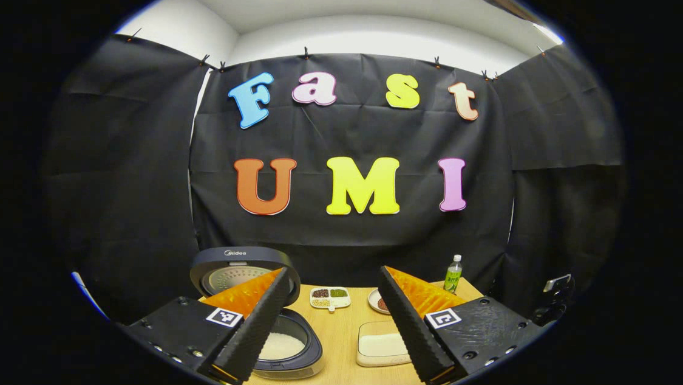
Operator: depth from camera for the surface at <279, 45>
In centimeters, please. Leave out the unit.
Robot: 90.5
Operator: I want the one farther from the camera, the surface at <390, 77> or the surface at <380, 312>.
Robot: surface at <390, 77>
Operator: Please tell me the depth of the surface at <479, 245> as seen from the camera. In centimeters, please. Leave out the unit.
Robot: 72.5
